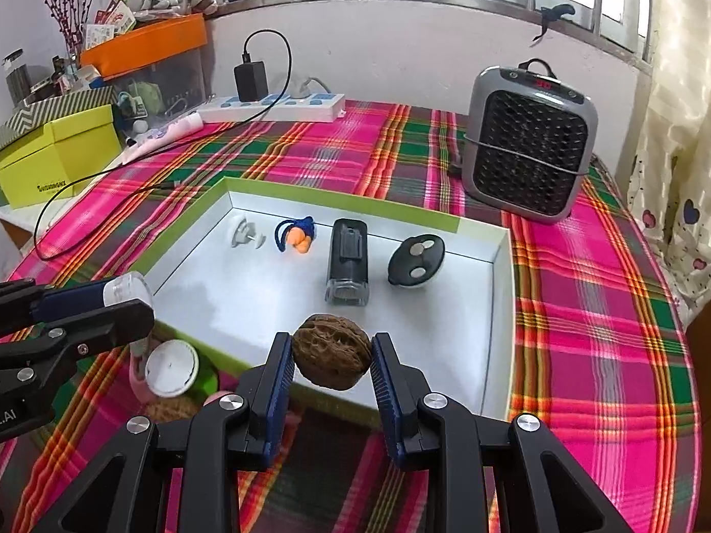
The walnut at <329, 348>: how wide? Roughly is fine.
0.03 metres
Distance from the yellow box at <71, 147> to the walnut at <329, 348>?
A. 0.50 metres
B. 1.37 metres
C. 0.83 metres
A
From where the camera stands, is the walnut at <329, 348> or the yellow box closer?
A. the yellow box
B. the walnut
B
